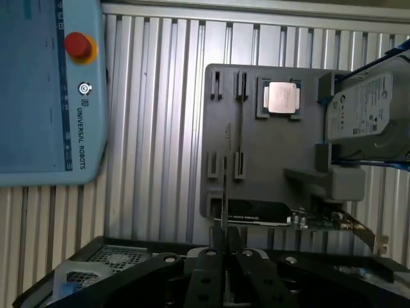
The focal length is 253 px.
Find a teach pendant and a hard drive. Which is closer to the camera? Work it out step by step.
Teach pendant: at (45, 95), depth ≈ 32.5 cm
Hard drive: at (365, 112), depth ≈ 26.7 cm
Depths: 26.7 < 32.5
Closer: hard drive
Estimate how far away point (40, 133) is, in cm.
32.7
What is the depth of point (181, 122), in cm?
36.4
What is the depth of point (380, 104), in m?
0.246
